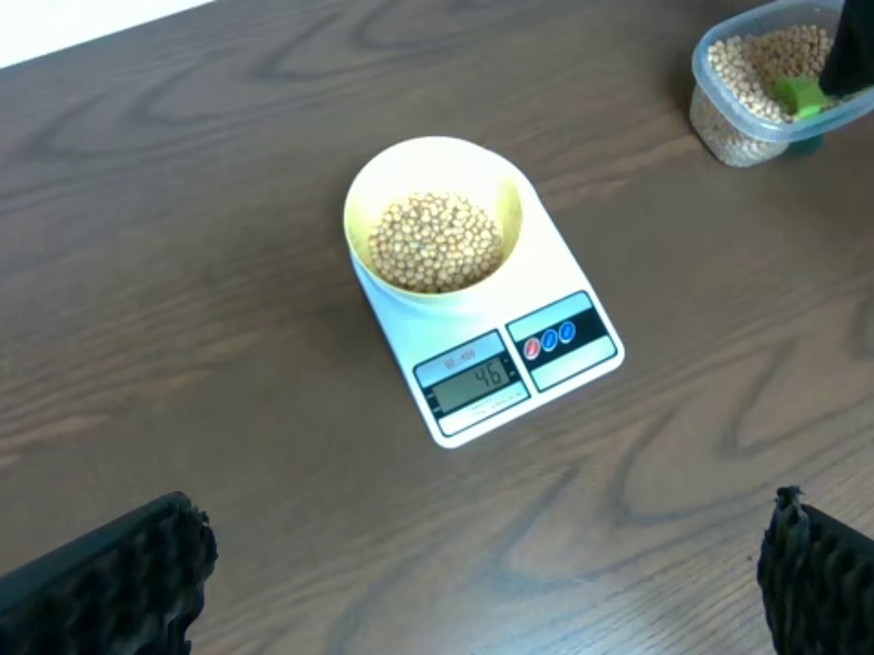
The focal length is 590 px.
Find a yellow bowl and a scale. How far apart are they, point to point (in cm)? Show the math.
Yellow bowl: pixel (425, 164), depth ≈ 41.6 cm
Scale: pixel (501, 344), depth ≈ 42.3 cm
Gap in the image plane ≈ 13.8 cm
Depth gap = 42.3 − 41.6 = 0.7 cm
Total distance = √(gap in the image plane² + depth gap²) = √(13.8² + 0.7²) = 13.8 cm
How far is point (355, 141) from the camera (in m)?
0.503
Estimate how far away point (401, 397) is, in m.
0.426
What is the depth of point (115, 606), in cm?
7.6
